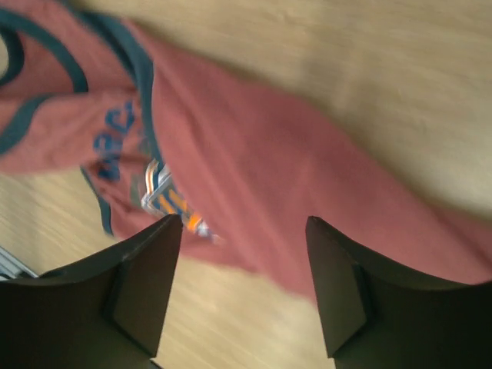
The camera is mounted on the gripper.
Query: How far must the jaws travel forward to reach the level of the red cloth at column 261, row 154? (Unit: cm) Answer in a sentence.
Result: The approach-axis offset between the TCP and the red cloth at column 261, row 154 is 7.6 cm.
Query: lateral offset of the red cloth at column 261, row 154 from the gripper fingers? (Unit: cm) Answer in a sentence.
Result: The horizontal offset in the image from the tool tip to the red cloth at column 261, row 154 is 1.3 cm to the right.
